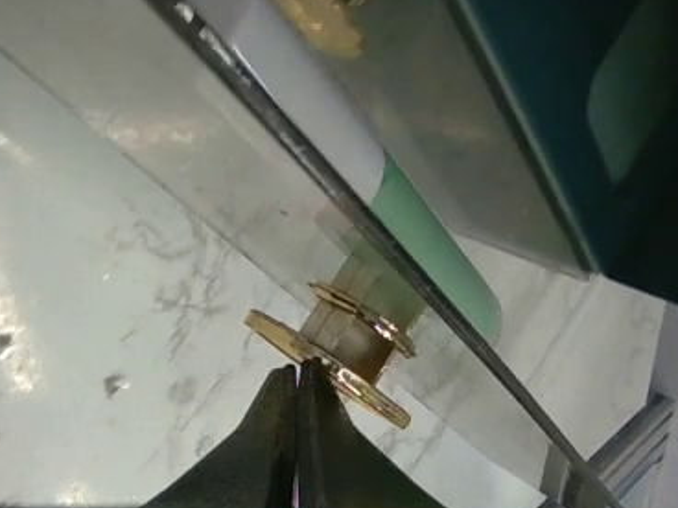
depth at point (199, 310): 27 centimeters
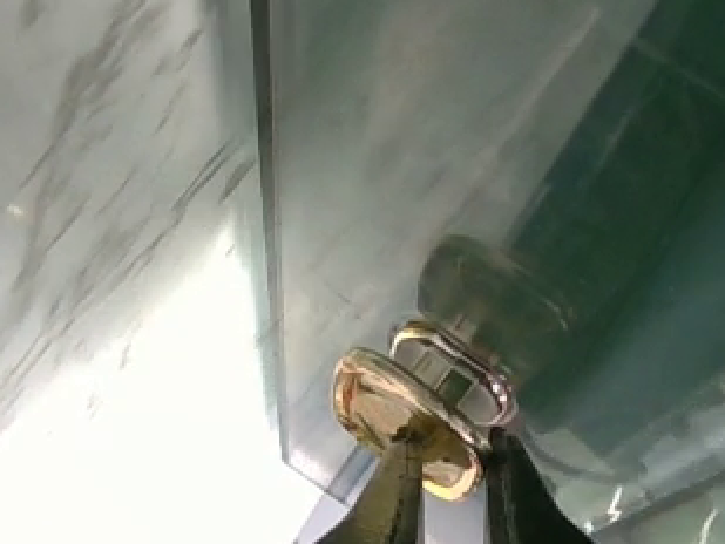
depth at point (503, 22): 10 centimeters
